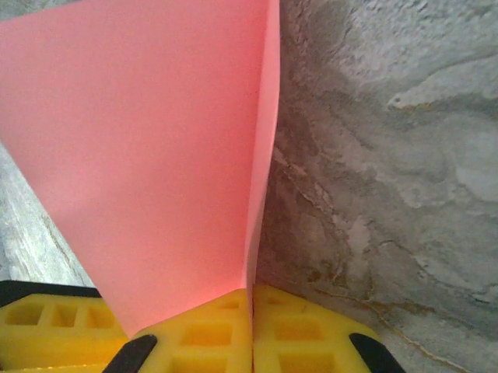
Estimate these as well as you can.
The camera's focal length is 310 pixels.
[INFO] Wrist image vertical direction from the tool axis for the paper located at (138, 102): up
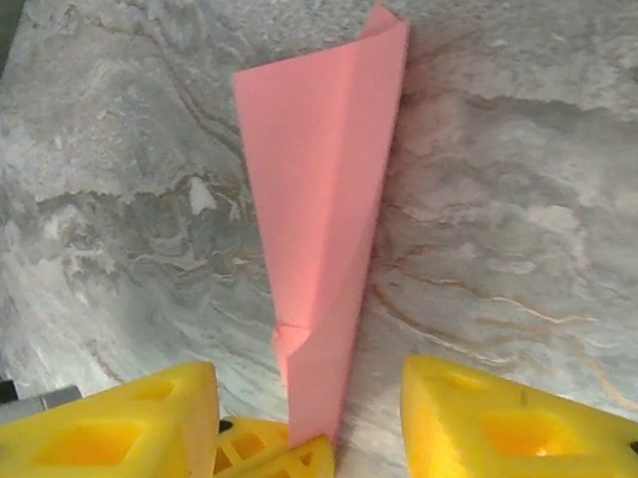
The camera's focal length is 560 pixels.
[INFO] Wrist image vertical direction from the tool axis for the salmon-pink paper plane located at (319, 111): up
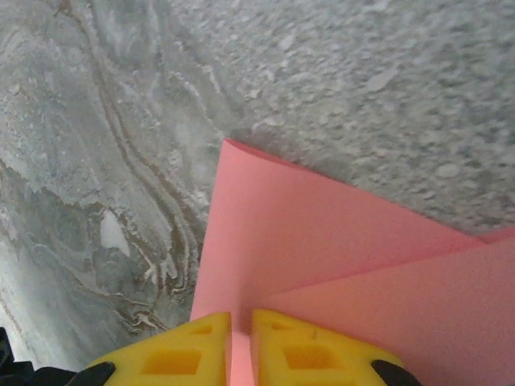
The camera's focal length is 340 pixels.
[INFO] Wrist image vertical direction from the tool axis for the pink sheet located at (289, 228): up
